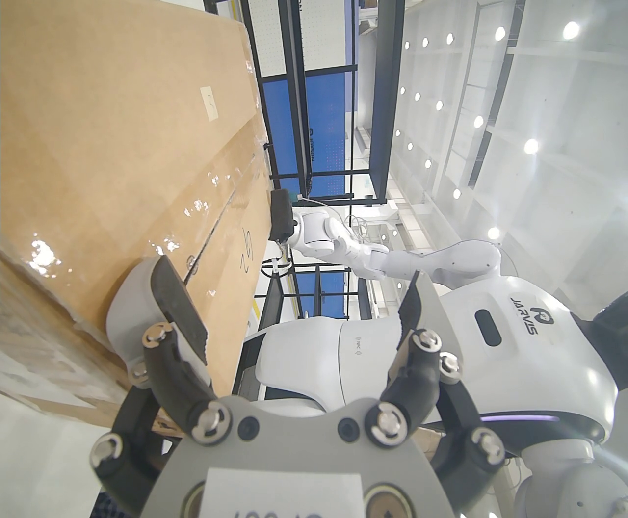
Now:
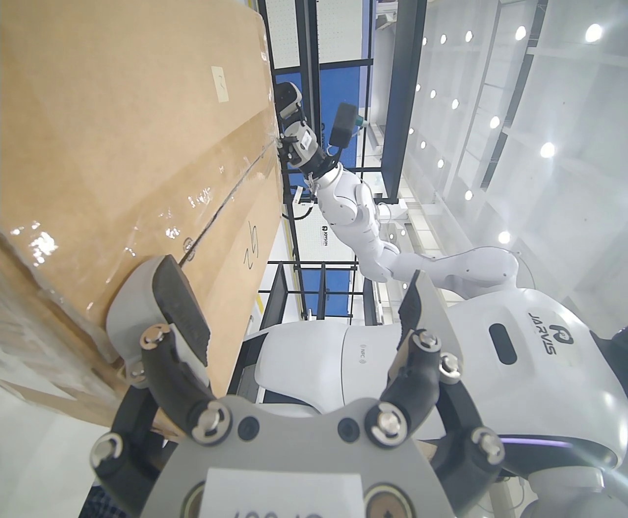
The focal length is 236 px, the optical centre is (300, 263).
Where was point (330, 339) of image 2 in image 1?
[326, 335]
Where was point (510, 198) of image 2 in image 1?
[496, 194]
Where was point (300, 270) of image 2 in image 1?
[295, 273]
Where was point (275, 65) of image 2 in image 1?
[262, 74]
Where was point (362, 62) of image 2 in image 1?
[347, 68]
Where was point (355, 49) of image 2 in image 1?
[339, 56]
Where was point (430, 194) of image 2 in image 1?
[419, 194]
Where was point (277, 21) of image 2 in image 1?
[262, 30]
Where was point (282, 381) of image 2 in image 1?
[282, 377]
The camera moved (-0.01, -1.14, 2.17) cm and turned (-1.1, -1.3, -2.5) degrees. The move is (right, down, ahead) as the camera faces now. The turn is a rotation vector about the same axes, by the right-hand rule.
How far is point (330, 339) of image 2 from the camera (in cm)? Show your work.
In image 1: (326, 335)
Lens distortion: small
With the camera's turn undone = (326, 335) rotated by (1.1, 1.3, 2.5) degrees = (328, 331)
Shift in y = 331 - 339 = -8 px, too small to triangulate
Depth ≈ 49.2 cm
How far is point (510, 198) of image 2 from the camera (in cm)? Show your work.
In image 1: (496, 194)
Lens distortion: too large to triangulate
Depth ≈ 388.4 cm
